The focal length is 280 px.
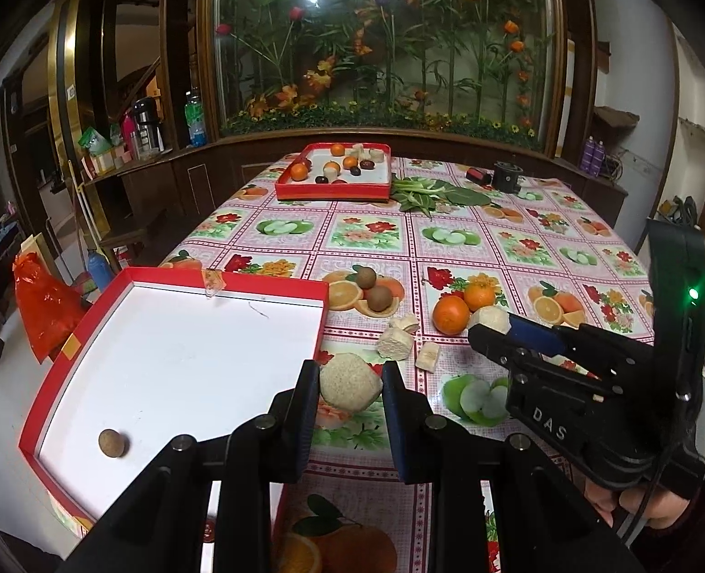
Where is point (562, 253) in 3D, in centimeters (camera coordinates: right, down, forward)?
(34.4, -5.8, 36.7)

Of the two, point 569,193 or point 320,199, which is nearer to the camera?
point 320,199

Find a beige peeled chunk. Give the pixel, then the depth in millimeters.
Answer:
(350, 386), 112 millimeters

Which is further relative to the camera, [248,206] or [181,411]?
[248,206]

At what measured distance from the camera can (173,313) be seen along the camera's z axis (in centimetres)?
25.1

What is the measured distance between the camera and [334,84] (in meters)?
1.09

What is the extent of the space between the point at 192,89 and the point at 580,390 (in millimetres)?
1672

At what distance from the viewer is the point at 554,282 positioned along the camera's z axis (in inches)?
12.16

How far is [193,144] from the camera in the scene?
46.58 inches

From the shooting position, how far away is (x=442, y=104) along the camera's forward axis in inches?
44.86

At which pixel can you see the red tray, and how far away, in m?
(225, 281), 0.262 m

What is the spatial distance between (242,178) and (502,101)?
1.43m

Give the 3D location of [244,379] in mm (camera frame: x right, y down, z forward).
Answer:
(-84, 72, 200)

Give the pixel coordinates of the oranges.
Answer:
(452, 314)

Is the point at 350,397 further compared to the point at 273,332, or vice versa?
the point at 273,332

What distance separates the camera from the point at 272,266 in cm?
32.9

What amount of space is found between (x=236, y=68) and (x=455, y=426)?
5.296 feet

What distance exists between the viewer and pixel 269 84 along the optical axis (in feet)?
3.57

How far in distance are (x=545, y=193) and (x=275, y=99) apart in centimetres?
123.3

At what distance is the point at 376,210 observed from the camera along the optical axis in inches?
17.55
